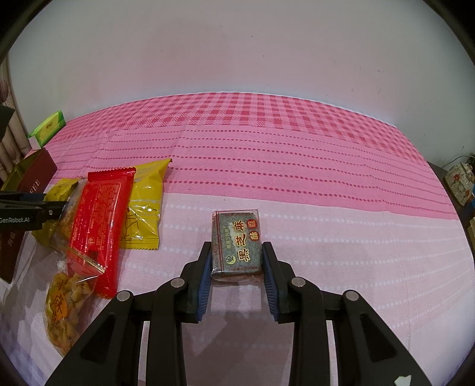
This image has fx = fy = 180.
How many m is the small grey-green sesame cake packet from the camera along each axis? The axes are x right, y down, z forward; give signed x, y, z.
(0.000, 0.018, 0.113)
